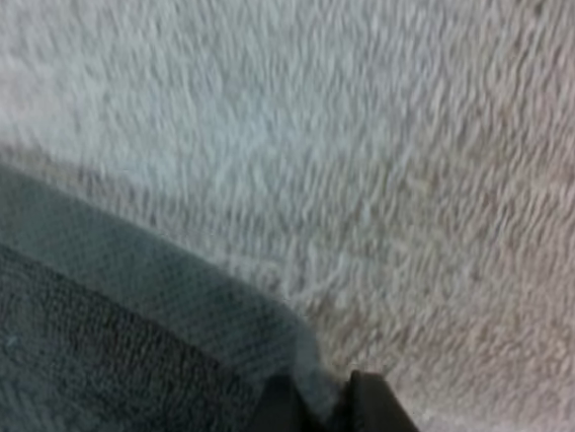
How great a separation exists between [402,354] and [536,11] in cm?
8.7

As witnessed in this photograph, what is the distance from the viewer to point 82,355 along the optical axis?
0.489 feet

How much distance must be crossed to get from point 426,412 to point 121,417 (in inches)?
3.06

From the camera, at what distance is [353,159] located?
147 mm

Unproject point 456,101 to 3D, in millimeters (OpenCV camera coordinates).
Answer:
(39, -26, 143)

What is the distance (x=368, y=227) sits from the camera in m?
0.151

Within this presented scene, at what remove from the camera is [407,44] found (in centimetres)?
14.1

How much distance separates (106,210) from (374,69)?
0.234 feet

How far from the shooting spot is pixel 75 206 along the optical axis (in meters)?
0.146

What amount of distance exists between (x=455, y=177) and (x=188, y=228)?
6.6 centimetres

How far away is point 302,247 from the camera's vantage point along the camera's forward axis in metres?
0.153

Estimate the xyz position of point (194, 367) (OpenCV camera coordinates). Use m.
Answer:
(-0.022, 0.036, 0.145)

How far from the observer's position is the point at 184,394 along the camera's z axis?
0.483ft

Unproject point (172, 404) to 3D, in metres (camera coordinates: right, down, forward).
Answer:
(-0.028, 0.045, 0.149)

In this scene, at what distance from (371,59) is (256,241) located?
0.051 m

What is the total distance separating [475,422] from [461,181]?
0.064 metres

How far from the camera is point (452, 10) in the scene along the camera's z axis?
13.9cm

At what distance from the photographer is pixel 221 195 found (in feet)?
0.497
